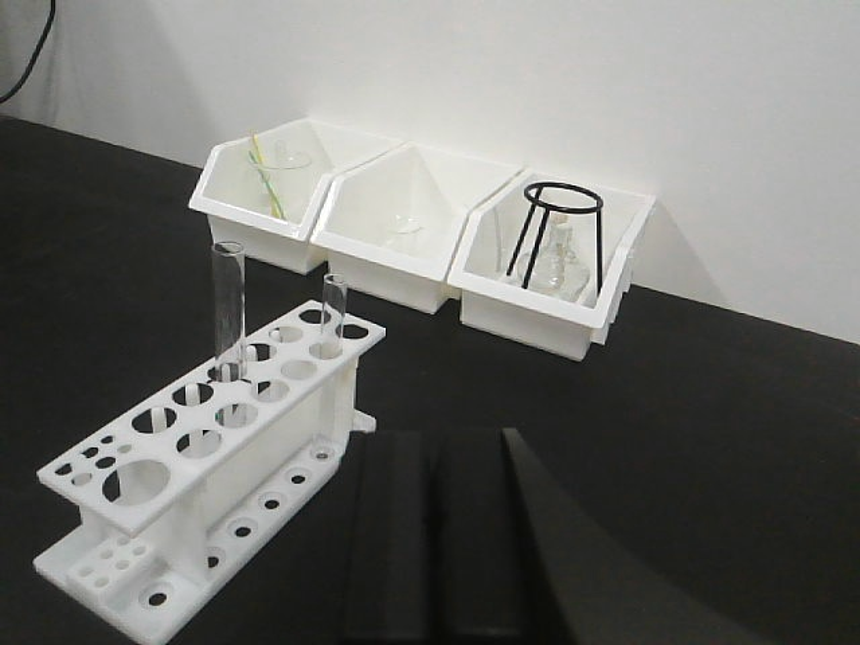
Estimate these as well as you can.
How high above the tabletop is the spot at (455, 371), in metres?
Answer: 0.000 meters
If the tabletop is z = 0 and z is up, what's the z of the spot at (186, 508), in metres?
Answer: 0.067 meters
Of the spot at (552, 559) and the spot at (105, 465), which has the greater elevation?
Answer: the spot at (552, 559)
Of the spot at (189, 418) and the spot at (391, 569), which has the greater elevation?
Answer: the spot at (391, 569)
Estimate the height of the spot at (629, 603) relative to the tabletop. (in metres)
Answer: 0.294 meters
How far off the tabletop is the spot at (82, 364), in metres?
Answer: 0.000 meters
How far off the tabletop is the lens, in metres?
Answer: 0.354 meters
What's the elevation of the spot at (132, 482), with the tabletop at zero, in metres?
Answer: 0.098 meters
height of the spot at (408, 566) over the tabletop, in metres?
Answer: 0.284 meters
